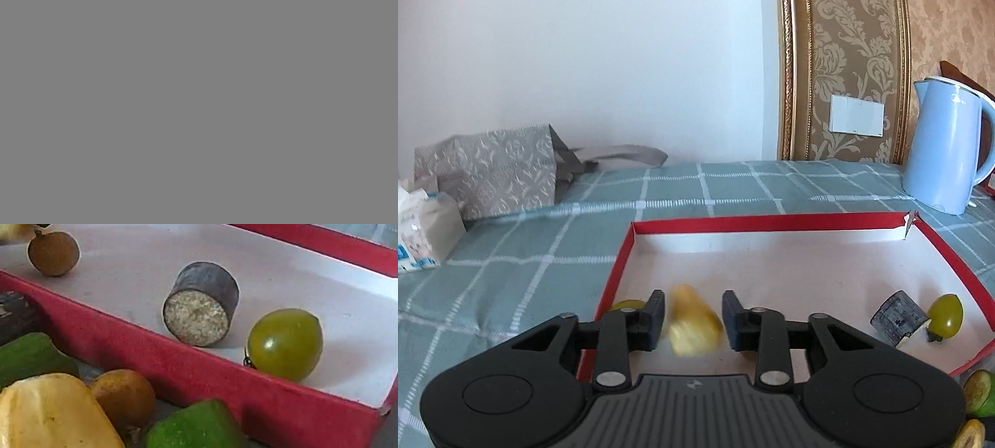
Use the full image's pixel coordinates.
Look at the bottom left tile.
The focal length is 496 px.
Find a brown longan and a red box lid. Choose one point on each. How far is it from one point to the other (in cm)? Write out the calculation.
Brown longan: pixel (53, 253), depth ≈ 28.0 cm
Red box lid: pixel (297, 406), depth ≈ 17.7 cm
Offset in the image plane ≈ 15.1 cm
Depth offset = 28.0 − 17.7 = 10.3 cm
Straight-line distance = √(offset in the image plane² + depth offset²) = √(15.1² + 10.3²) = 18.3 cm
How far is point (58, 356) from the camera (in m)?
0.185
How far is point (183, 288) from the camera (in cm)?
23.2
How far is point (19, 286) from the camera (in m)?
0.219
